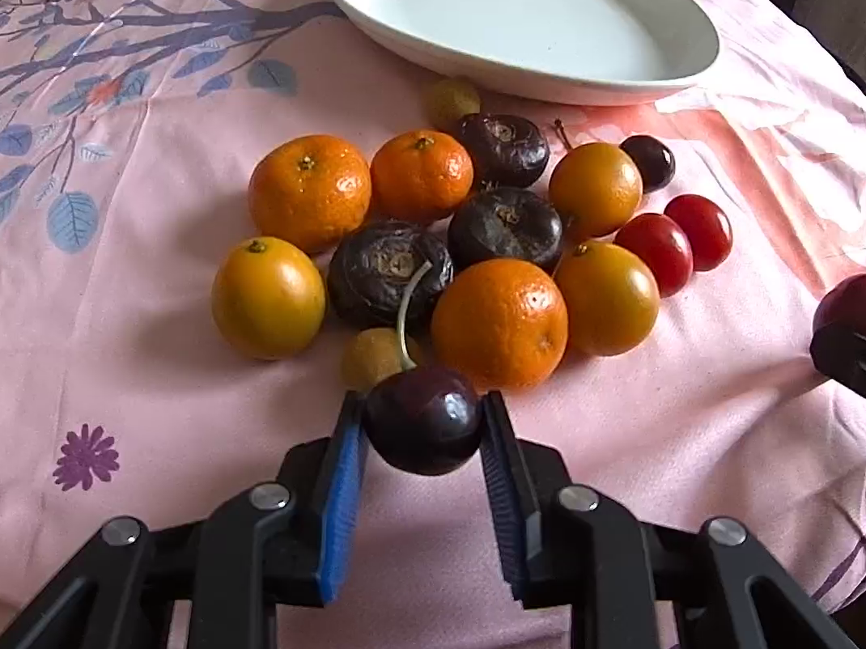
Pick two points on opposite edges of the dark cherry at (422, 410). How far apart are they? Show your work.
True span ≈ 2.6 cm
Endpoints: (422, 367), (422, 475)
Apparent span = 475 − 367 = 108 px
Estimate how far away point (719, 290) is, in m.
0.181
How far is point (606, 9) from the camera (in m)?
0.308
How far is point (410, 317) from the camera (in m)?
0.149
